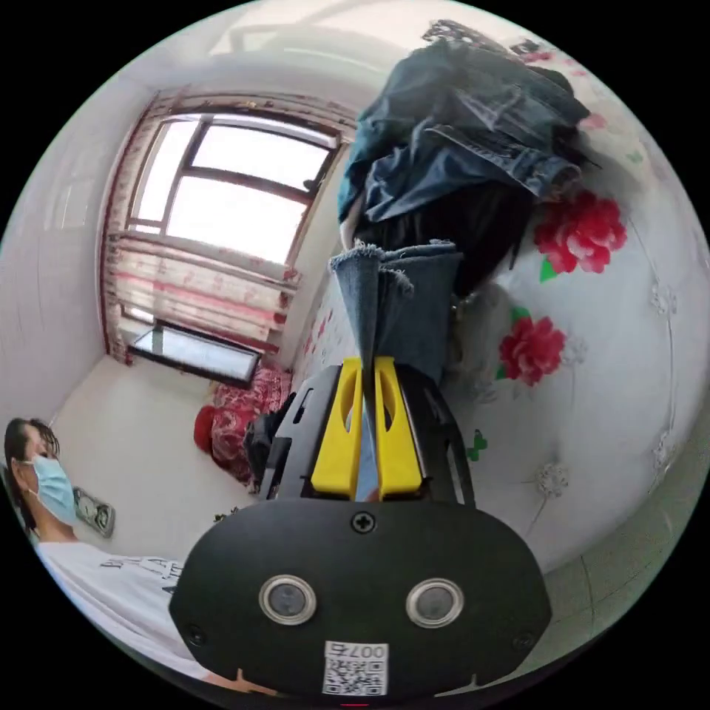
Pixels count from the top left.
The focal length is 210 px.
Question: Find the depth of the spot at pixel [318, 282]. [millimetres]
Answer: 1970

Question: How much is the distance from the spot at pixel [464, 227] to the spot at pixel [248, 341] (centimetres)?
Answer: 231.0

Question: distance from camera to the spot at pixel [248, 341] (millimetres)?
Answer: 2115

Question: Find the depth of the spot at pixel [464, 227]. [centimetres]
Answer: 25.6

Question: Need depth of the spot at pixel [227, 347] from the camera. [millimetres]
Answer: 2333

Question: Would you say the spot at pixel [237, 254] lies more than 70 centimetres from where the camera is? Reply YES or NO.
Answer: YES

